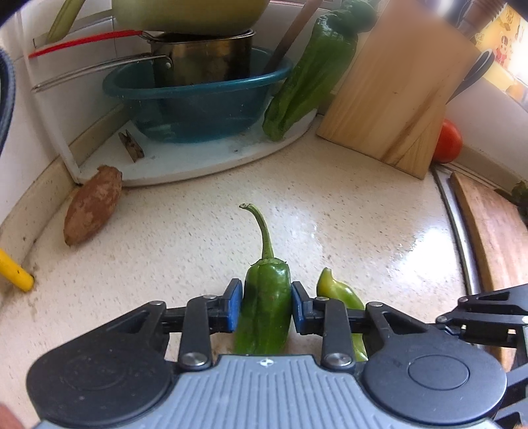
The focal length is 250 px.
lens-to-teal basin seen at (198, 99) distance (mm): 192
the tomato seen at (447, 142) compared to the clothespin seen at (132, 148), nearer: clothespin
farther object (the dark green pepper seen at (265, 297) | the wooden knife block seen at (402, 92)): wooden knife block
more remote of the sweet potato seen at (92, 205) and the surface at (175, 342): sweet potato seen at (92, 205)
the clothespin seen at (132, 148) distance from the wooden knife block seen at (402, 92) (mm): 297
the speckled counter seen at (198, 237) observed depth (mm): 195
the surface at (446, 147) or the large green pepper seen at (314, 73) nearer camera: large green pepper seen at (314, 73)
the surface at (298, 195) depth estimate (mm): 235
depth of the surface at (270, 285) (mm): 127
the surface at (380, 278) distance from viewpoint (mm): 188
